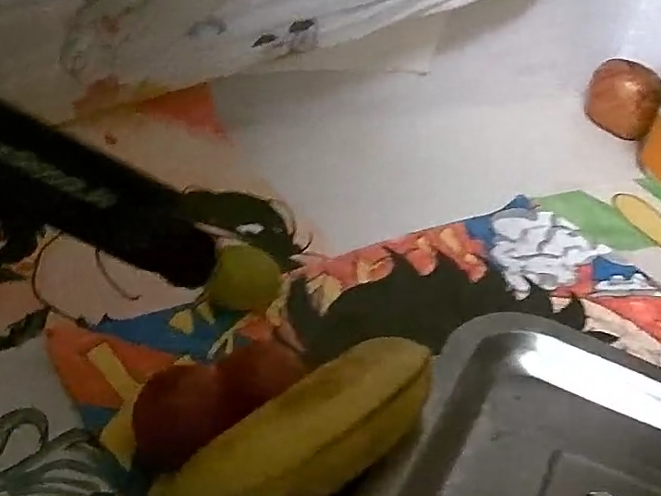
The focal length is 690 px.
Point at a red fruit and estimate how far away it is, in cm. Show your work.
Location: (204, 399)
Edge pixels: (135, 446), (220, 378)
Size in the image = sqrt((220 - 135)**2 + (446 - 378)**2) = 109 px
Physical size ~ 3.2 cm
Depth = focal length * physical size / size in the image = 690 * 3.2 / 109 = 20.3 cm
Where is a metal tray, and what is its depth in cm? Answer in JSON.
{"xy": [574, 464], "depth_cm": 23.5}
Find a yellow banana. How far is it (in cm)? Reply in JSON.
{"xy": [306, 445], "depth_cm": 17.8}
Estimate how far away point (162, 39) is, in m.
0.295
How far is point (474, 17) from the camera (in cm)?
42.5
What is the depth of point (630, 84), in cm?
46.9
